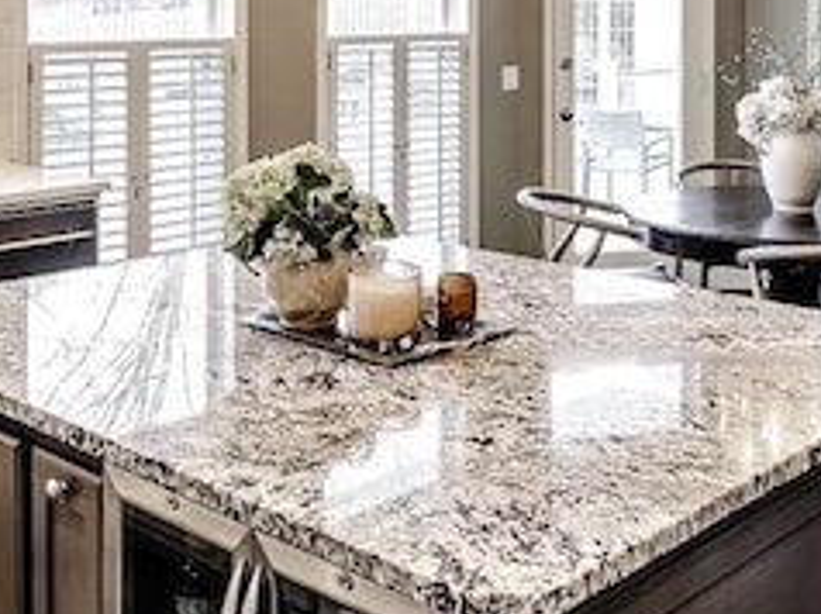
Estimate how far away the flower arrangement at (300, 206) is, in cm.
230.5
